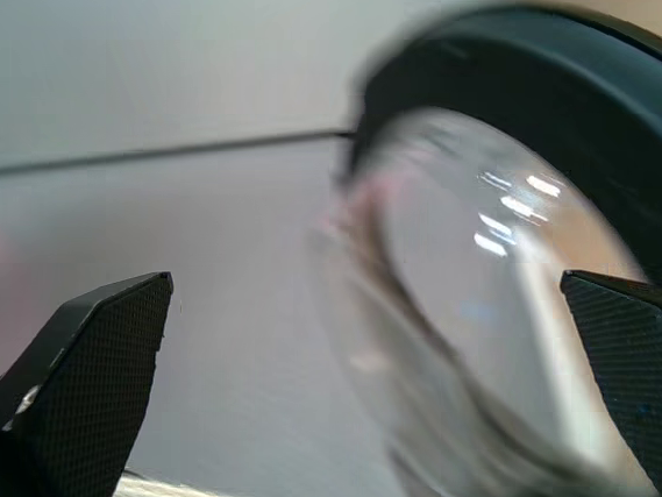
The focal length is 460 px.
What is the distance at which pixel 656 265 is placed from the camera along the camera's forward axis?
17.1cm

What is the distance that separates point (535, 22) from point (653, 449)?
0.179 meters

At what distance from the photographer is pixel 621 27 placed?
0.175 metres

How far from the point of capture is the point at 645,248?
0.174 metres

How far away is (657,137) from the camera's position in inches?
6.23

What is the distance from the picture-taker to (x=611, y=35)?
173 millimetres

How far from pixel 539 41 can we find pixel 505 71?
0.059ft

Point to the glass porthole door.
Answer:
[481,257]

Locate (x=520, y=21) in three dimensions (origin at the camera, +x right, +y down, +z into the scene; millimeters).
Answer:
(84, -101, 200)

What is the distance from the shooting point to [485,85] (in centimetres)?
21.4

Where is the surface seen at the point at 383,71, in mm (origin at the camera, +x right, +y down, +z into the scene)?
(34, -116, 297)

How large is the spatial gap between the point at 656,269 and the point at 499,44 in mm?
114

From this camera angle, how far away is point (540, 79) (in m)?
0.188

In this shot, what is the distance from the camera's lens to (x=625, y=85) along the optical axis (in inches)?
6.52
